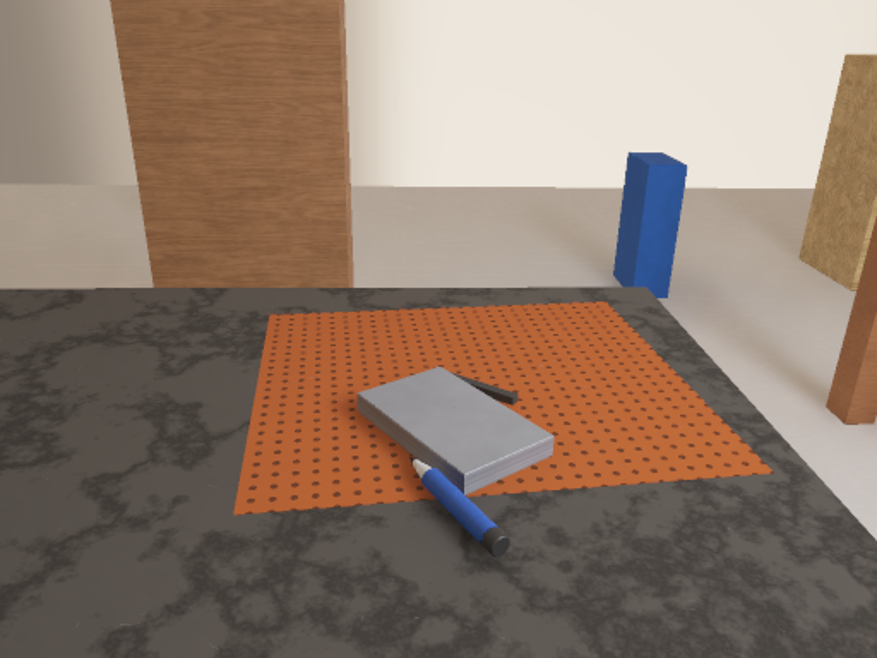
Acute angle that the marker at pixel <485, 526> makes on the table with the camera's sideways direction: 58°
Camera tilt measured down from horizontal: 24°
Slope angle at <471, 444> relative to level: 0°
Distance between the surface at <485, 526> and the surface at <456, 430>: 0.13 metres
